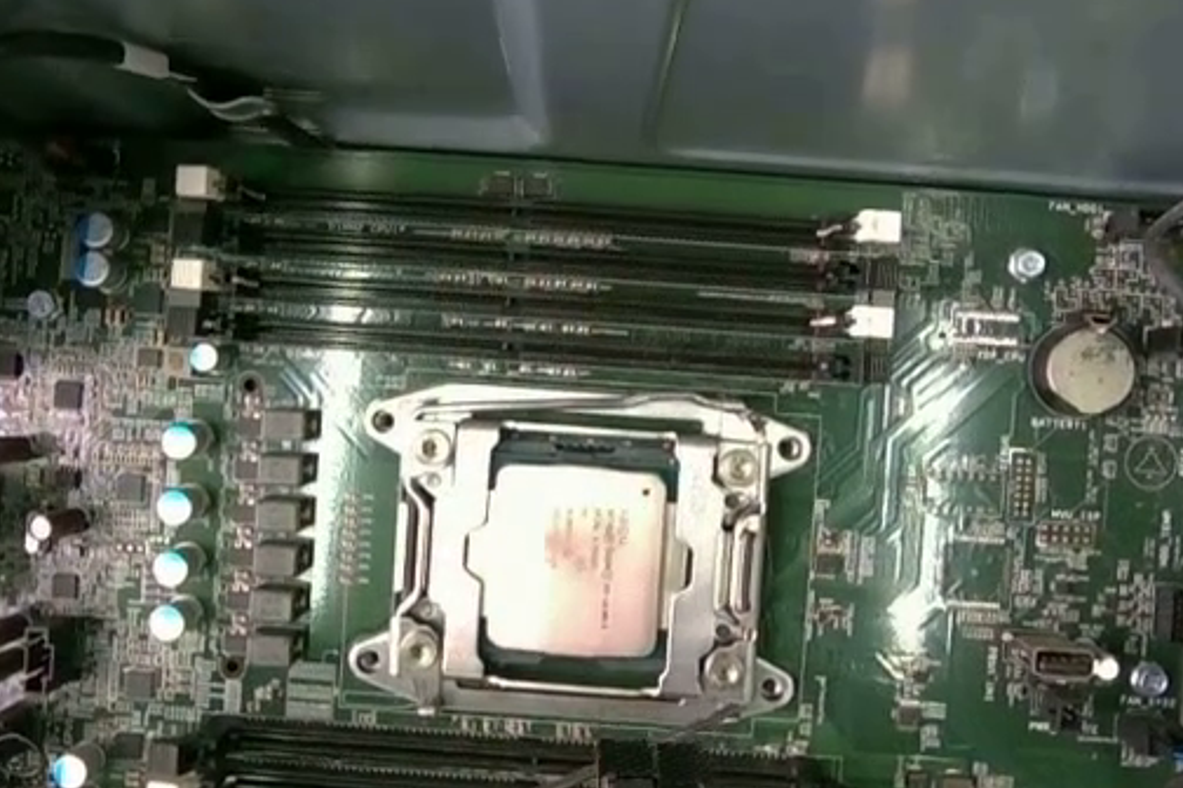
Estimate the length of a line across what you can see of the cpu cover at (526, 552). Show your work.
True size ~ 8.3 cm
Edges: (398, 543), (761, 569)
Apparent size = sqrt((761 - 398)**2 + (569 - 543)**2) = 364 px
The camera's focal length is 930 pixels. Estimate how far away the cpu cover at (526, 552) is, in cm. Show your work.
Depth = focal length * true size / apparent size = 930 * 8.3 / 364 = 21.2 cm
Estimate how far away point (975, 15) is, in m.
0.127
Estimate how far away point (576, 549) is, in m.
0.207
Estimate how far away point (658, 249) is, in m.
0.214
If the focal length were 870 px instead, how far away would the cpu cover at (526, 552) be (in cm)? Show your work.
Depth = focal length * true size / apparent size = 870 * 8.3 / 364 = 19.8 cm
